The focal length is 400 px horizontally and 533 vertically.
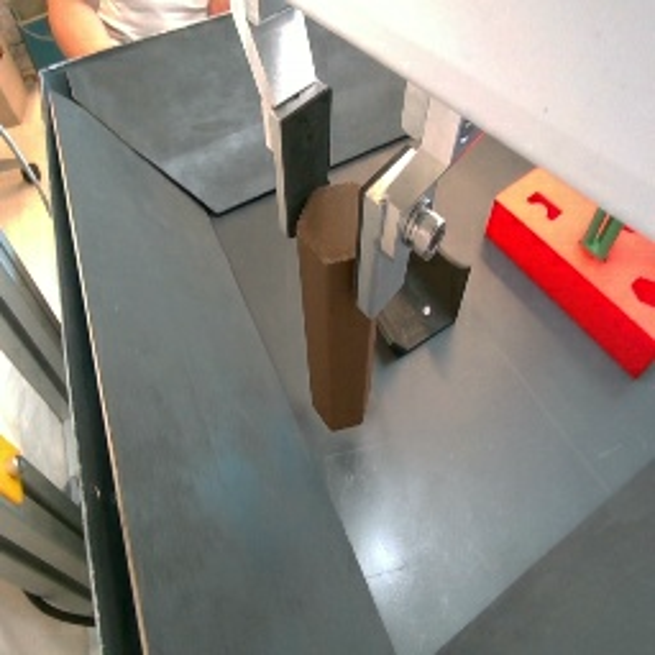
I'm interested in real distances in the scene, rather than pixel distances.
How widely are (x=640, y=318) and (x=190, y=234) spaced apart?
54.1cm

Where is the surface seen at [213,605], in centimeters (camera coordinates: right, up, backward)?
(-6.7, -13.2, -25.1)

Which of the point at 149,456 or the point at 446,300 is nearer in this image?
the point at 149,456

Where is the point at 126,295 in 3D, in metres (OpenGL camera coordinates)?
(-0.180, 0.022, -0.370)

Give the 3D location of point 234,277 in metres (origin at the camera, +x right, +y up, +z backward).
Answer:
(-0.114, 0.050, -0.531)

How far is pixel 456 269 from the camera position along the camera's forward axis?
0.462 metres

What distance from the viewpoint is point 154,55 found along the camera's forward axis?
1.798 ft

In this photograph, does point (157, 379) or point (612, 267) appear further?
point (612, 267)

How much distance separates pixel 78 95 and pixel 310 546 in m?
0.535

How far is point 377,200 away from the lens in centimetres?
10.7

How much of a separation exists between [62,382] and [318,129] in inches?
47.90

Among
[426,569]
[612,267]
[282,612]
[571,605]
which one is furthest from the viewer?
[612,267]

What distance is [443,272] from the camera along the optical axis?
48.4cm

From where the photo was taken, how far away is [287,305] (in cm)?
52.1

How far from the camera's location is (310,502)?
0.367 metres

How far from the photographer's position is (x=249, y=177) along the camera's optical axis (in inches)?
24.27

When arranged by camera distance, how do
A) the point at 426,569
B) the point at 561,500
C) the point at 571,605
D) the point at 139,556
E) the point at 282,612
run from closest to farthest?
the point at 139,556
the point at 282,612
the point at 571,605
the point at 426,569
the point at 561,500

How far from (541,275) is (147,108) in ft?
1.867

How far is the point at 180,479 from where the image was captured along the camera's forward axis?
0.950 ft

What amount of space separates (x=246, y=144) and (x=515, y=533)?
52.3 cm

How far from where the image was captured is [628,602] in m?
0.295

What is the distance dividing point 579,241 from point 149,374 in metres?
0.504
